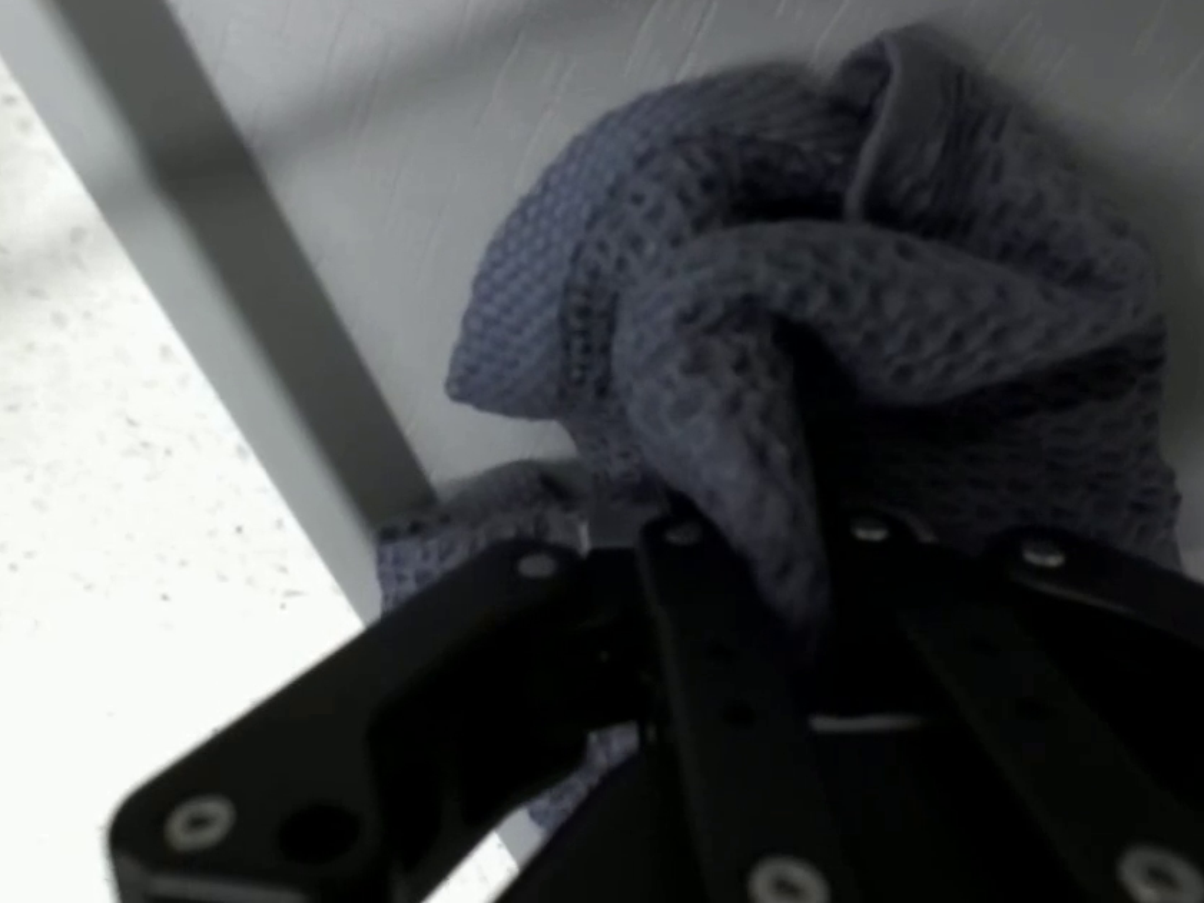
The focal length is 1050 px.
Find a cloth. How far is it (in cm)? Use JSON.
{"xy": [813, 304], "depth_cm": 12.5}
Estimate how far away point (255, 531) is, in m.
0.21
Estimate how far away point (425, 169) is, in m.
0.17
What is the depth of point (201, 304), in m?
0.16
